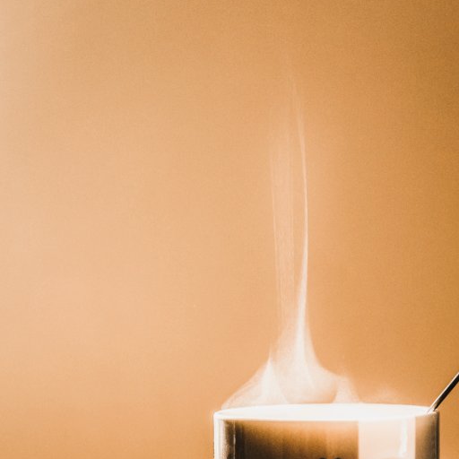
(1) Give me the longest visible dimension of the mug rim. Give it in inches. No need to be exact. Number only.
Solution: 4
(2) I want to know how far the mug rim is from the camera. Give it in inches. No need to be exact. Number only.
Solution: 19
